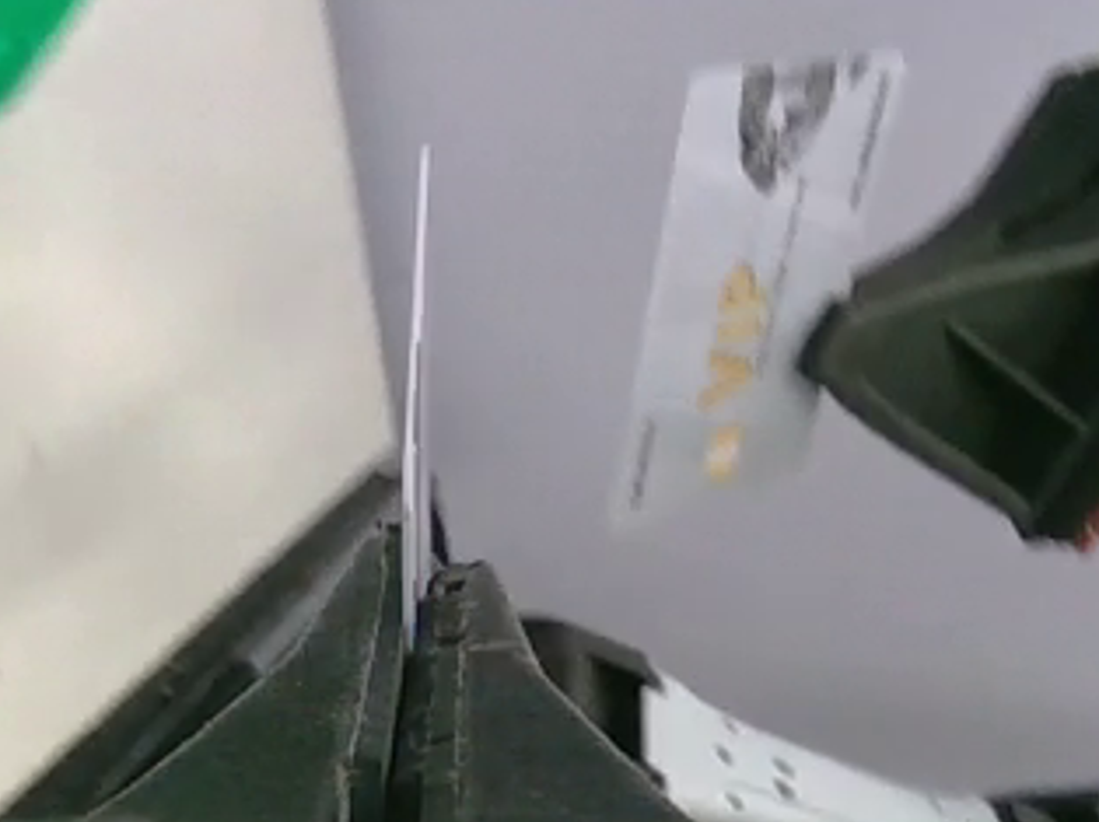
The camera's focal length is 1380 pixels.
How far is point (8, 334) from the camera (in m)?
0.396
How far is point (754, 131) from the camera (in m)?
0.219
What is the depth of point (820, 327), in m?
0.255
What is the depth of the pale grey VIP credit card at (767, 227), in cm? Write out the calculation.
Physical size ≈ 7.8 cm
Edges: (720, 484), (799, 61)
Size in the image = sqrt((799 - 720)^2 + (484 - 61)^2) = 430 px
Depth = focal length * physical size / size in the image = 1380 * 7.8 / 430 = 25.0 cm
